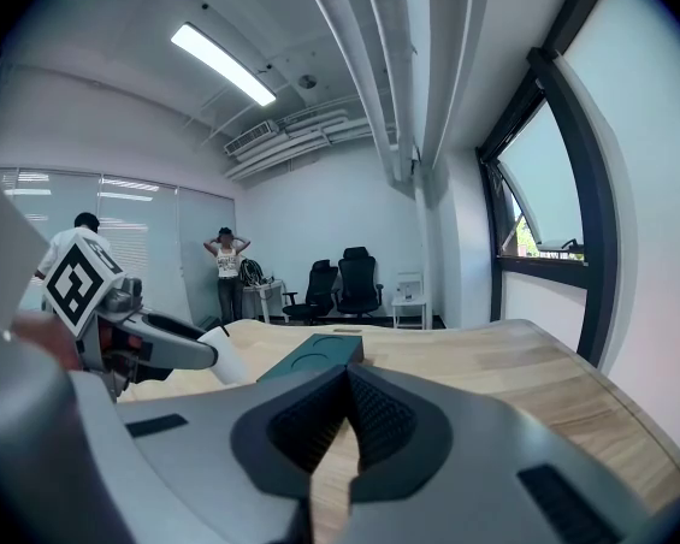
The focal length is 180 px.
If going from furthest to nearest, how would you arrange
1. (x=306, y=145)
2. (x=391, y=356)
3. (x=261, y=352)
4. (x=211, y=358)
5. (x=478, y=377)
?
(x=306, y=145) → (x=261, y=352) → (x=391, y=356) → (x=478, y=377) → (x=211, y=358)

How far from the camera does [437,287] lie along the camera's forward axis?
2274mm

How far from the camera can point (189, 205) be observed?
225.8cm

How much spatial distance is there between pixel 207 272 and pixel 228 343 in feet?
10.090

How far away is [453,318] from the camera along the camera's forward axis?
5.118 ft

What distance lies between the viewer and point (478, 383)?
28.1cm

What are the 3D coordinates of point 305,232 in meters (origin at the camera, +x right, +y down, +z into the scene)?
(-0.556, -0.623, 2.845)

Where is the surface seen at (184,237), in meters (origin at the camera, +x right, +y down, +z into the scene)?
(-2.280, -0.512, 2.215)

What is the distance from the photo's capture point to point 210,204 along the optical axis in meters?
2.585

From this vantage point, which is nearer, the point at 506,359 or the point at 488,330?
the point at 506,359

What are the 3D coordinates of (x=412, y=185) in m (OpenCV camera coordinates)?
(0.997, -1.209, 2.302)

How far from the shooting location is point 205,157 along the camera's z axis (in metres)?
2.399

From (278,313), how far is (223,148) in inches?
126.79

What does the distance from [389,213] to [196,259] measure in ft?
9.614

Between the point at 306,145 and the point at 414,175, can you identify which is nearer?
the point at 414,175

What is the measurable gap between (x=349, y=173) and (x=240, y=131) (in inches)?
83.32

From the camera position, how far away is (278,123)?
2222 mm

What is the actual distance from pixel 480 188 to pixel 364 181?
1.705 m

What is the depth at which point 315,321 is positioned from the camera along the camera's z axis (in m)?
2.659

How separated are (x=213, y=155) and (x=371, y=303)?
11.735 ft

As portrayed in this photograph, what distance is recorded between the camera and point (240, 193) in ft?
10.207

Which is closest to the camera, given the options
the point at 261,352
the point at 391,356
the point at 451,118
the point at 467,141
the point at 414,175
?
the point at 391,356

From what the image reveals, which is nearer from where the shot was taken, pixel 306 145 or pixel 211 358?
pixel 211 358
